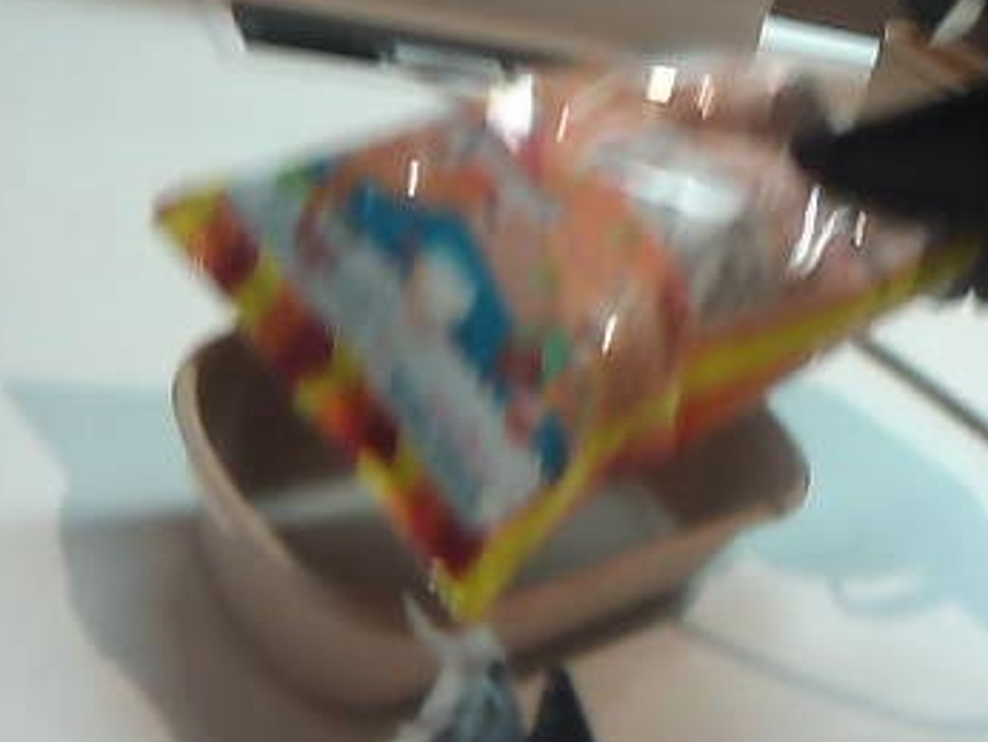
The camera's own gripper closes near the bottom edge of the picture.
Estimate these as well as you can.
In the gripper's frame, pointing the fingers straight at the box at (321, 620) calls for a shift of 6.4 centimetres left and 14.5 centimetres down.
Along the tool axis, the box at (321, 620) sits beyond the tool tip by 14.2 centimetres.
